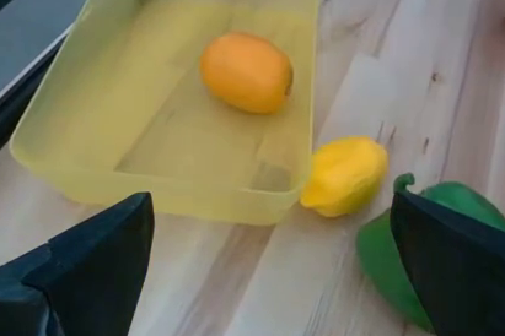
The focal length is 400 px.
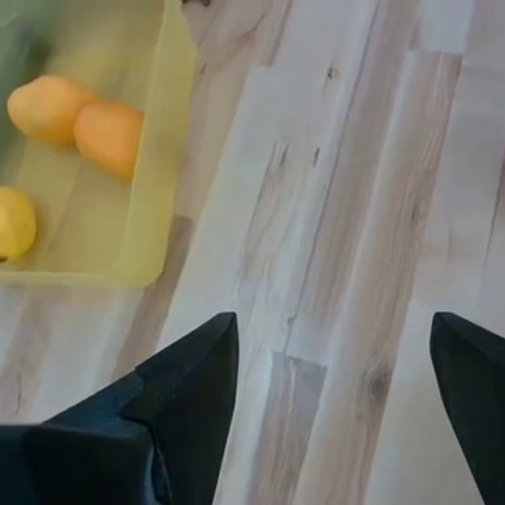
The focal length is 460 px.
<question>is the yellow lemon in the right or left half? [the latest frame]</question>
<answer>Left</answer>
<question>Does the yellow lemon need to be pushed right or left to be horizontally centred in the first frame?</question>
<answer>Left</answer>
